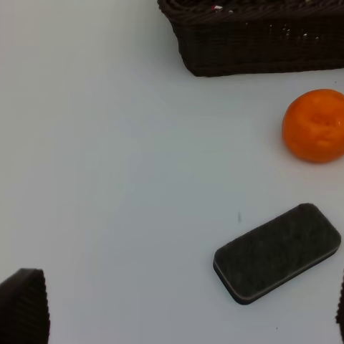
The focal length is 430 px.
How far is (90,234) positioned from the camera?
40.6 centimetres

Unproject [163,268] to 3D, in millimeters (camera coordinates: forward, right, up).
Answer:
(386, -8, -86)

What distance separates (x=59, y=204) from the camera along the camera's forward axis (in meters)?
0.43

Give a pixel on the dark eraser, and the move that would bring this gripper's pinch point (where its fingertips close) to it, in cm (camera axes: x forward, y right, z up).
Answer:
(278,252), offset (25.3, 8.6, -3.8)

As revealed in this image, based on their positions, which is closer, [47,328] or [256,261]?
[47,328]

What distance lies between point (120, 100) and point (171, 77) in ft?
0.23

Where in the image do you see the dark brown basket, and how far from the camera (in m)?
[278, 49], 0.487 m

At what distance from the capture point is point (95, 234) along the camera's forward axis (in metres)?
0.41

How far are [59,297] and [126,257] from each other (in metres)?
0.07

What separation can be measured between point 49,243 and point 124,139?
13.5 cm

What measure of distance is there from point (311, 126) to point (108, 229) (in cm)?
21.8

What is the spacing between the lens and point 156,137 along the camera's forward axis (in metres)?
0.47

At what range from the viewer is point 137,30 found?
57.3 cm

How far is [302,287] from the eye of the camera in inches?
14.73

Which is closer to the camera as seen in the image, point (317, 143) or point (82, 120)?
point (317, 143)

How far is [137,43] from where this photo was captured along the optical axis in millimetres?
559

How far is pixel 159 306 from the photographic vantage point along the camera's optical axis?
367 mm

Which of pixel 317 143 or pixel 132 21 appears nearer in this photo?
pixel 317 143

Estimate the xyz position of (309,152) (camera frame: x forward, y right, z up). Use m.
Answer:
(0.427, 0.136, 0.019)
